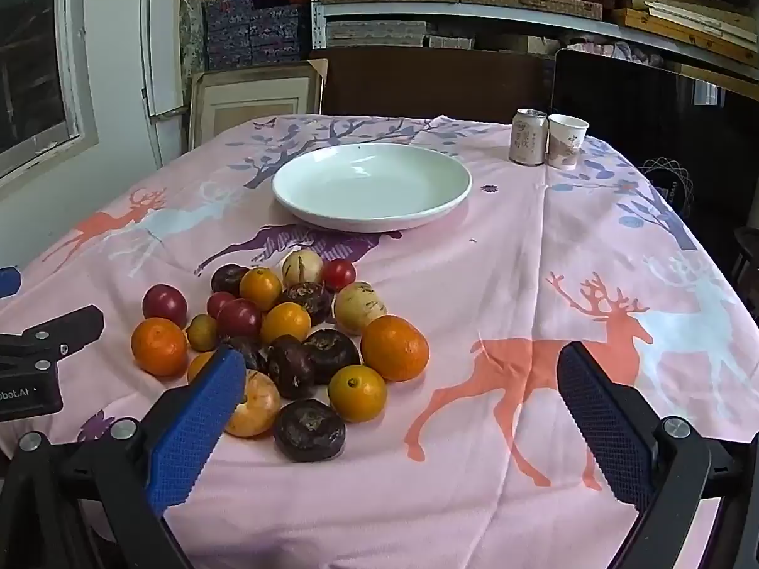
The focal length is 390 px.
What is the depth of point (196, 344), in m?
0.262
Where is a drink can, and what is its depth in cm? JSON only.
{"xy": [529, 137], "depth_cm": 61.6}
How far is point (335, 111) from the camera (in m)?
1.452
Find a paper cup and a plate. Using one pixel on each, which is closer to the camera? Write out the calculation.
Paper cup: pixel (566, 140), depth ≈ 59.5 cm
Plate: pixel (370, 186), depth ≈ 53.1 cm
Comparison: 53.1 < 59.5
Answer: plate
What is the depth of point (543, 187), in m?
0.552
